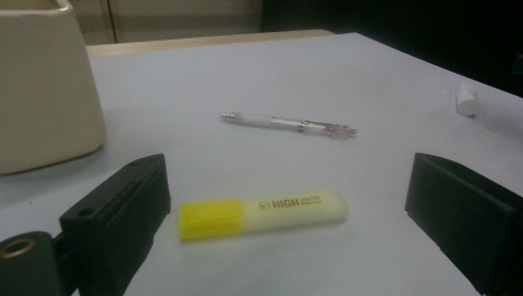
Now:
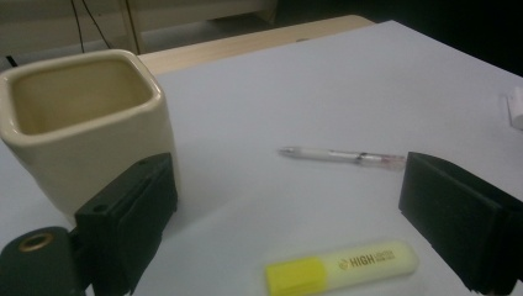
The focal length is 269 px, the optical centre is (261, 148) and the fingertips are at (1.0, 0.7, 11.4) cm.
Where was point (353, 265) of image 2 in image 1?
[275, 207]
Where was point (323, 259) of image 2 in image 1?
[243, 200]
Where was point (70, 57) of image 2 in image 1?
out of view
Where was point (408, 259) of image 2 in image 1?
[336, 205]
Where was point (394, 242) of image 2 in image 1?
[324, 191]
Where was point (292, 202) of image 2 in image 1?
[225, 158]
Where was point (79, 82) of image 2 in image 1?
out of view
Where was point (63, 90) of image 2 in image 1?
out of view
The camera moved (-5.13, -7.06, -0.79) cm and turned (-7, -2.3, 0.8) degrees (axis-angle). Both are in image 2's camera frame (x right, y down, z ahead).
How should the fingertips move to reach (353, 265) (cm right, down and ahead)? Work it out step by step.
Same point in image 1: (275, 207)
Lens distortion: small
Corrected for the turn = (275, 207) rotated by (7, 2.3, -0.8) degrees = (286, 173)
Parallax in y = 173 − 265 = -92 px
Pixels from centre = 173 − 148 = 25 px
Depth = (focal length × move down − pixels from centre × move ahead) / parallax = (269 × (-7.06) − 25 × (-0.79)) / (-92) = (-1899.14 − (-19.75)) / (-92) = -1879.39 / (-92) = 20.4 cm
Right of the camera = (x − centre x) × depth / focal length = (353 − 261) × 20.4 / 269 = 7.0 cm
Down from the camera = (y − centre y) × depth / focal length = (265 − 148) × 20.4 / 269 = 8.9 cm
Offset = (right, down, depth) − fingertips = (7.0, 8.9, 20.4) − (1.0, 0.7, 11.4) = (6.0, 8.2, 9.0) cm
Would closing now pinch that exact spot? no
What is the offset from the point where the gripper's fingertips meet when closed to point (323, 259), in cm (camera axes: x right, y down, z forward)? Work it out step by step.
Same point in image 1: (243, 200)
Lens distortion: small
Corrected for the turn = (243, 200) rotated by (7, 2.3, -0.8) degrees = (255, 167)
Parallax in y = 167 − 259 = -92 px
Pixels from centre = 167 − 148 = 19 px
Depth = (focal length × move down − pixels from centre × move ahead) / parallax = (269 × (-7.06) − 19 × (-0.79)) / (-92) = (-1899.14 − (-15.01)) / (-92) = -1884.13 / (-92) = 20.5 cm
Right of the camera = (x − centre x) × depth / focal length = (323 − 261) × 20.5 / 269 = 4.7 cm
Down from the camera = (y − centre y) × depth / focal length = (259 − 148) × 20.5 / 269 = 8.5 cm
Offset = (right, down, depth) − fingertips = (4.7, 8.5, 20.5) − (1.0, 0.7, 11.4) = (3.7, 7.8, 9.1) cm
Would closing now pinch that exact spot? no
